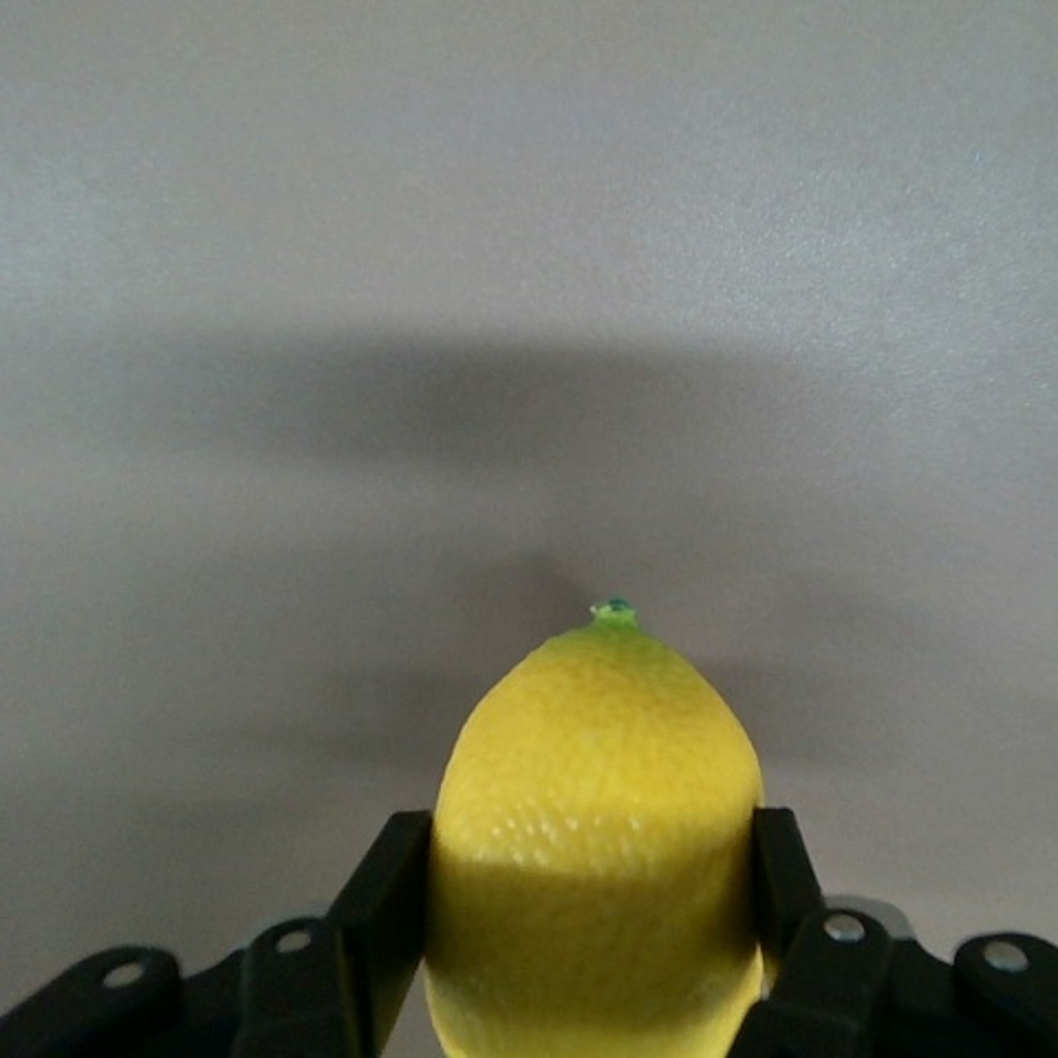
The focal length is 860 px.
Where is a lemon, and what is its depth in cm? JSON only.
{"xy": [591, 935], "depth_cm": 13.0}
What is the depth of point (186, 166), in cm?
20.9
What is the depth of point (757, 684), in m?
0.231
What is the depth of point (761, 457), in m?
0.217
